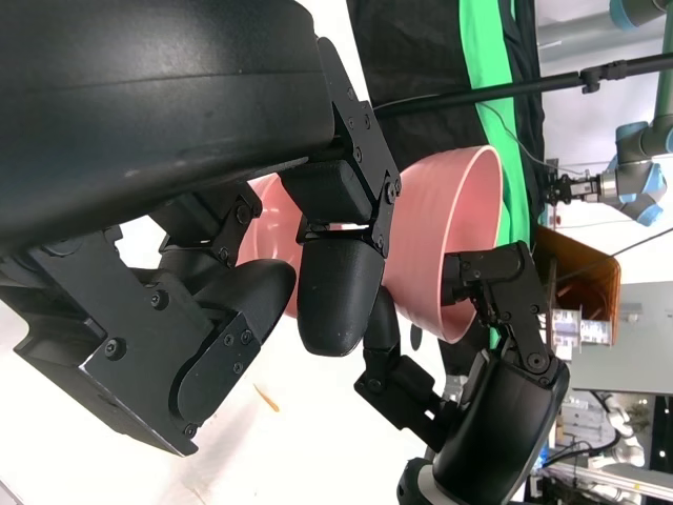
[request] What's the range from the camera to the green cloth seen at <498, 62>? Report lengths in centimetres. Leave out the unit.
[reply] 79.1
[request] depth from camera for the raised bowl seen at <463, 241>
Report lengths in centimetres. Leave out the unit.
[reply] 32.7
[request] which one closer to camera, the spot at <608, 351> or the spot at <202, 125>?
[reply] spot at <202, 125>
